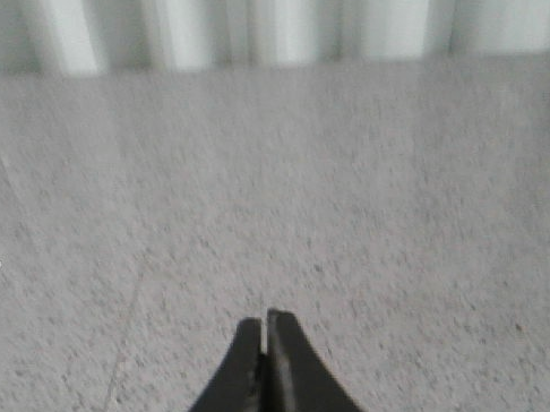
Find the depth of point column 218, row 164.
Approx. 50.0 centimetres
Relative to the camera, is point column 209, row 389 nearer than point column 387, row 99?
Yes
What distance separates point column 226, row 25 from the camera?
Approx. 65.5 centimetres
